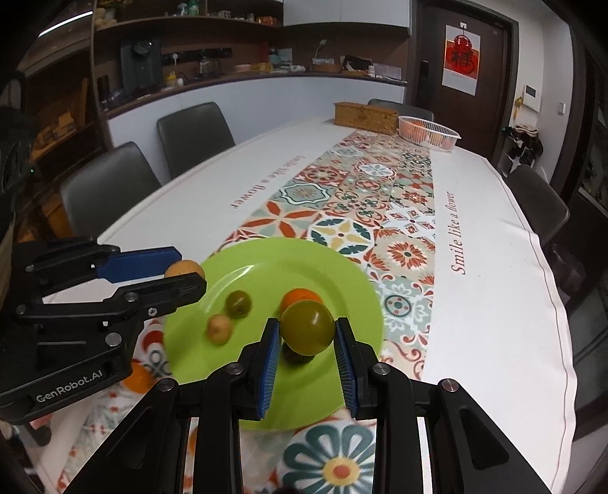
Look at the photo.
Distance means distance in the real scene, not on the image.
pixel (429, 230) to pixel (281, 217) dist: 243 millimetres
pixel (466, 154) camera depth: 745 millimetres
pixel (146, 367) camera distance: 186 millimetres
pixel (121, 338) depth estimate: 61 millimetres
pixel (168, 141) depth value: 779 millimetres
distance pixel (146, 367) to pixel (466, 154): 1156 millimetres
